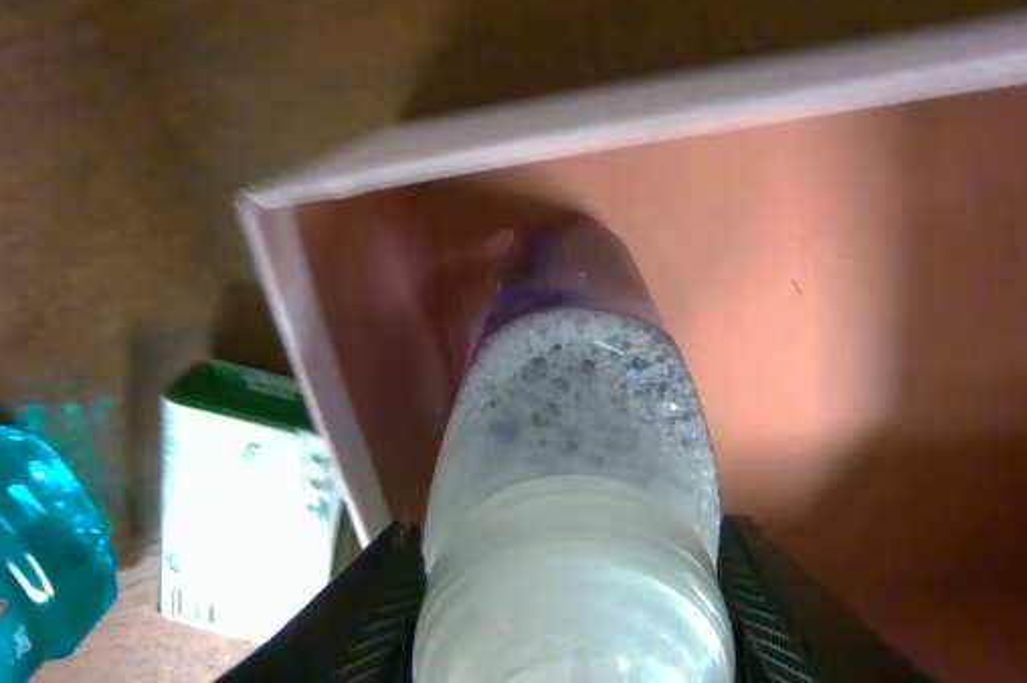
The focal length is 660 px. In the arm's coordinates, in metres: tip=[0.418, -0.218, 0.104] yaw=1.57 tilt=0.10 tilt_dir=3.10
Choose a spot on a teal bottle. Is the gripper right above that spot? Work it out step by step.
Teal bottle: at (23, 554)
Spot straight below the gripper: (577, 305)
Error right in the image ≈ -0.168 m
Error up in the image ≈ -0.073 m
Image right, in the arm's axes = (cos(yaw), sin(yaw)) = (cos(1.57), sin(1.57)) = (0.001, 1.000)
Image up, in the arm's axes = (-sin(yaw), cos(yaw)) = (-1.000, 0.001)
Move = error right × image right + error up × image up = -0.168 × (0.001, 1.000) + (-0.073) × (-1.000, 0.001) = (0.073, -0.168) m
Goal = tip + move = (0.418, -0.218) + (0.073, -0.168) = (0.491, -0.386) m
Distance to move = √(0.073² + (-0.168)²) = 0.183 m
Lined up (within 0.02 m)? 0.183 ≥ 0.02, so no
